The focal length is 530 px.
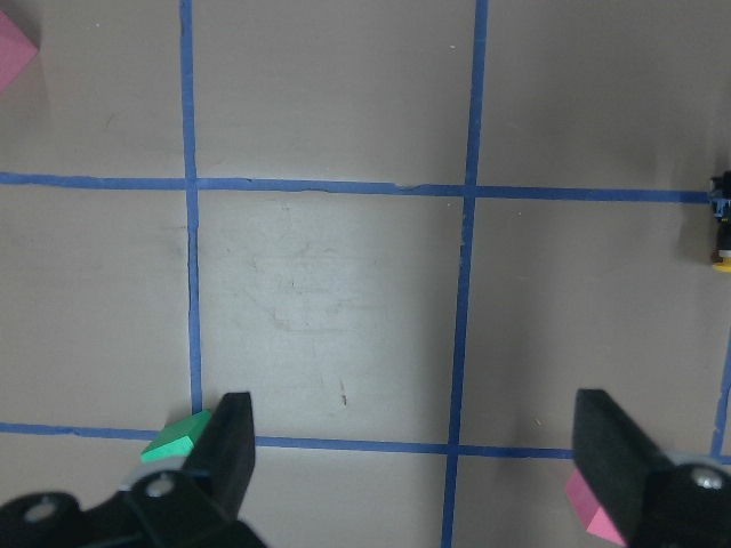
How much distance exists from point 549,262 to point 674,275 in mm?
108

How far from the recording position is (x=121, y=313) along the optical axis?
0.476m

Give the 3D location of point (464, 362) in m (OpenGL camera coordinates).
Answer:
(0.084, -0.080, -0.471)

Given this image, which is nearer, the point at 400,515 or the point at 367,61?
the point at 367,61

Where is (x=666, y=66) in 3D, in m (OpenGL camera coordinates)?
(0.246, 0.172, -0.438)

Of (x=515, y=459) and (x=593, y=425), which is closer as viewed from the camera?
(x=593, y=425)

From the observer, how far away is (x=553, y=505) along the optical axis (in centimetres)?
48.5

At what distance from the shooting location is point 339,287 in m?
0.467

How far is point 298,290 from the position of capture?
468 millimetres

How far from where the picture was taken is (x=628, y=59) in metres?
0.438

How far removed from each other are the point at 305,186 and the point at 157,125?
5.43 inches

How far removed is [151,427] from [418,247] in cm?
29.8

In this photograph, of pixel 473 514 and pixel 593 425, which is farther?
pixel 473 514

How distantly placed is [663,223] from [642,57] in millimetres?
139

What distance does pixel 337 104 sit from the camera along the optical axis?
447 mm

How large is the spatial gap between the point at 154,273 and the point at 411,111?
266 millimetres

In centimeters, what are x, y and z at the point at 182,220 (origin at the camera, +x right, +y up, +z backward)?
(-16.5, 4.6, -46.3)

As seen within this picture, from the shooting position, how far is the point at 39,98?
45.4cm

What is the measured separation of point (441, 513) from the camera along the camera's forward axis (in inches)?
19.29

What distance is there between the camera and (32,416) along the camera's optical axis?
492mm

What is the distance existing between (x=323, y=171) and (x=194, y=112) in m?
0.121
